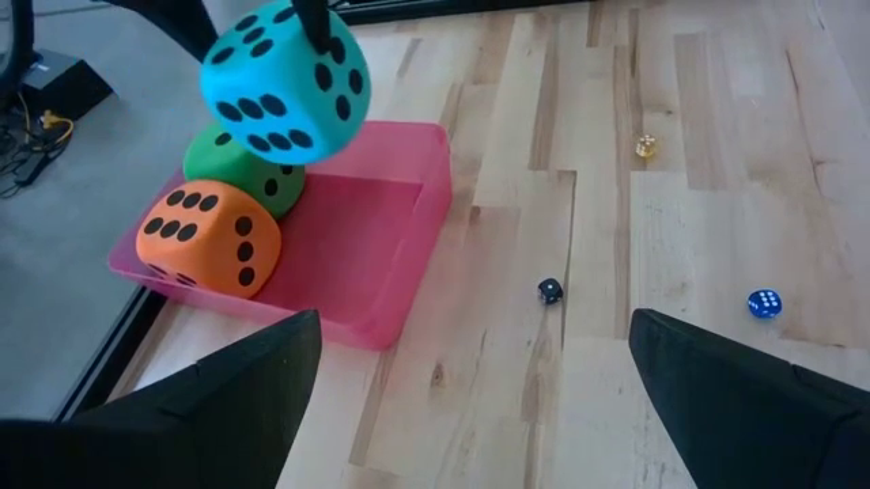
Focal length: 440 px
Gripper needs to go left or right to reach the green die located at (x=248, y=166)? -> left
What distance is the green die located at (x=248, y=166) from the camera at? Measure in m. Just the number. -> 0.38
